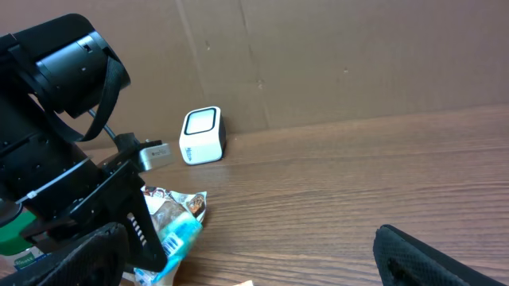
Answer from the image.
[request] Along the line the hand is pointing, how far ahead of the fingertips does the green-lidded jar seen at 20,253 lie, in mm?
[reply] 161 millimetres forward.
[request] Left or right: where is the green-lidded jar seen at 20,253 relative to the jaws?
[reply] Left.
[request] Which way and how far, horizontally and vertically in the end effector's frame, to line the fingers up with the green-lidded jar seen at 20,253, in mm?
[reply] 293 millimetres left, then 191 millimetres down.
